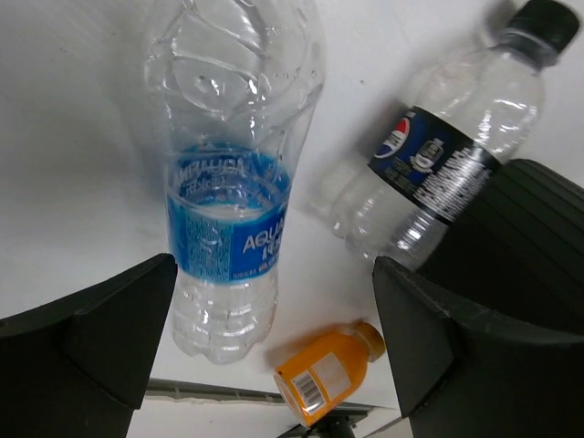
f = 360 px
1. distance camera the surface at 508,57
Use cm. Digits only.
17.3
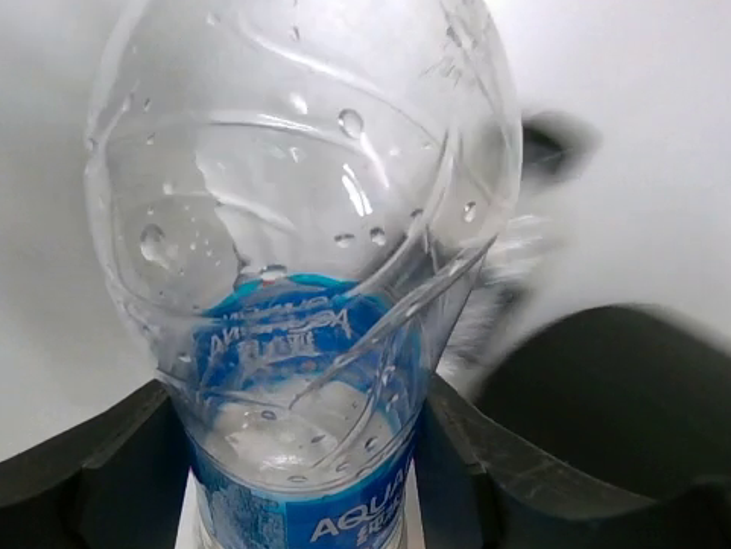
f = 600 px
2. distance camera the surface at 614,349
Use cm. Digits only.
31.5
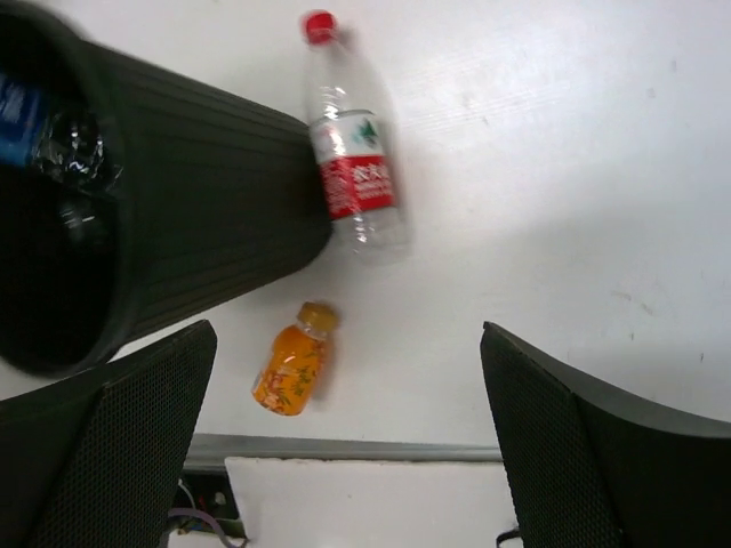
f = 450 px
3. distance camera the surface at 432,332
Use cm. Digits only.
45.9
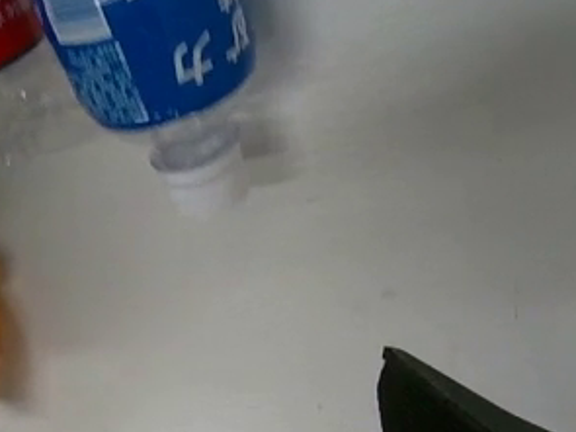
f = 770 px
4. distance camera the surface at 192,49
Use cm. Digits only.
22.6
